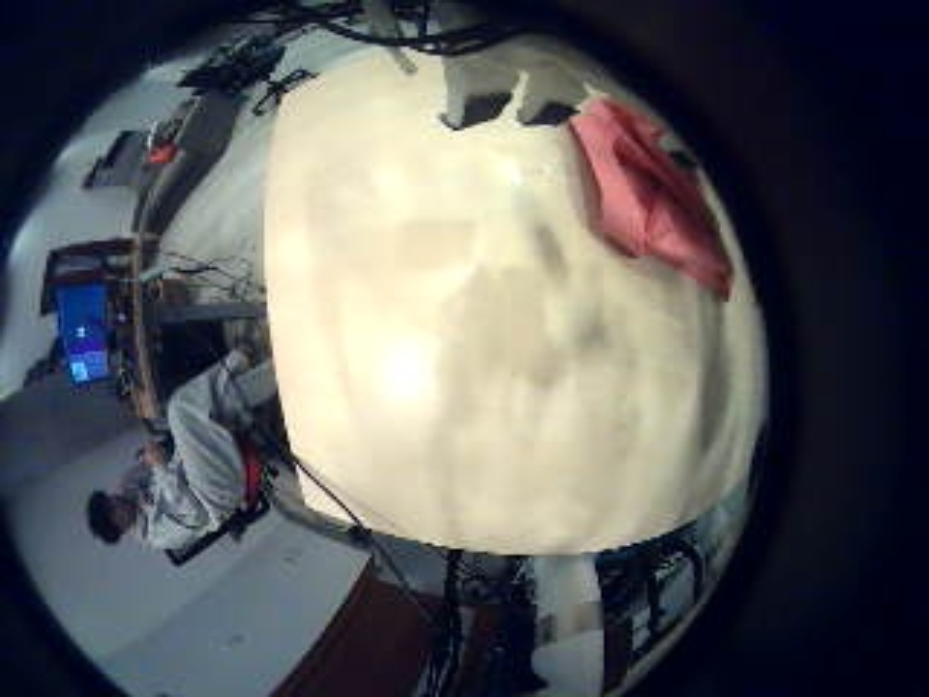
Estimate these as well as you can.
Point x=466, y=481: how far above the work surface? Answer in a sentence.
Its height is 0.0 centimetres.

